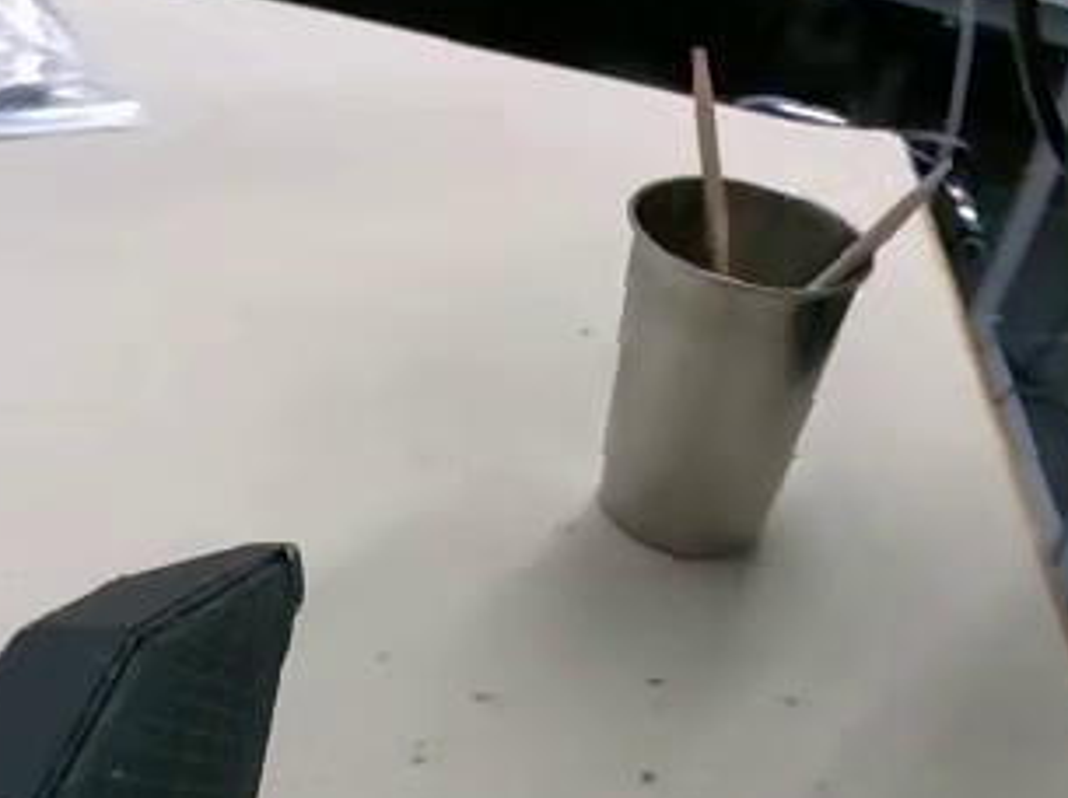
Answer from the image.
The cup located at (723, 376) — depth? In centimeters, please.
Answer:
33.3cm
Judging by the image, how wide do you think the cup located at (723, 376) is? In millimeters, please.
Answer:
48mm
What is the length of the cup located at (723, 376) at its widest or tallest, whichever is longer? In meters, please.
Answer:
0.096m
